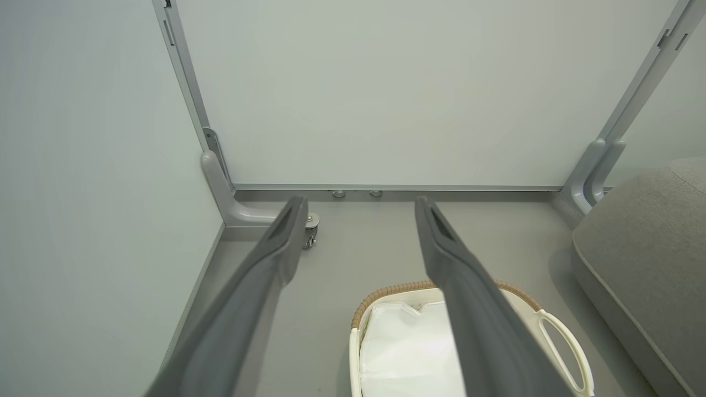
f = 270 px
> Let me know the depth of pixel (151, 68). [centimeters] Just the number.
34.8
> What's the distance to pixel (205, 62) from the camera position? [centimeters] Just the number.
50.4
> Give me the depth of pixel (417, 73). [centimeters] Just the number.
54.3
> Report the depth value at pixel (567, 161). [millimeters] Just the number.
710
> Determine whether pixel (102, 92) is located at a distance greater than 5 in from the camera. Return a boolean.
true
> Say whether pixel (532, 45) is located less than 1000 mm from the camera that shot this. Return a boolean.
true
